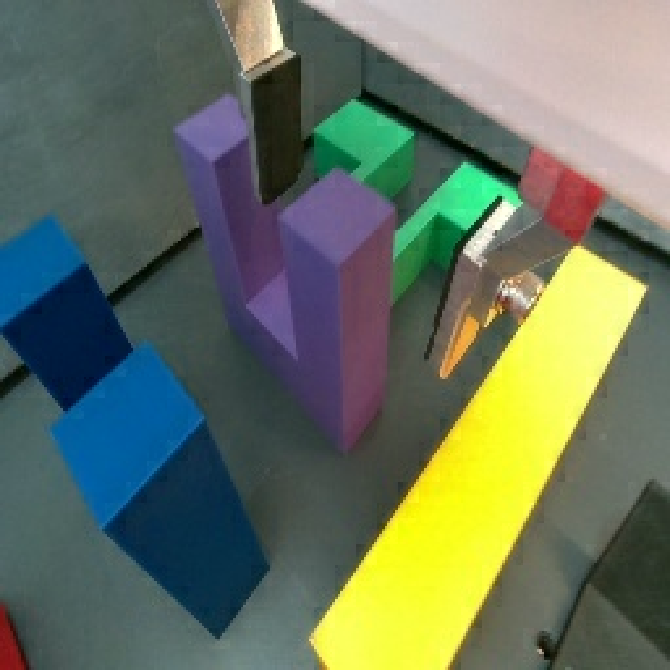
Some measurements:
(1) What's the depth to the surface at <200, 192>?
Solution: about 18.8 centimetres
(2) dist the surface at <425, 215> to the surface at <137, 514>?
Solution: about 20.2 centimetres
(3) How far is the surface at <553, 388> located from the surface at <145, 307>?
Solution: about 23.7 centimetres
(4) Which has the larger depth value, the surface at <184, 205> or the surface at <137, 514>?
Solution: the surface at <184, 205>
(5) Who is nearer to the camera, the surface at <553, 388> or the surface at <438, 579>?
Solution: the surface at <438, 579>
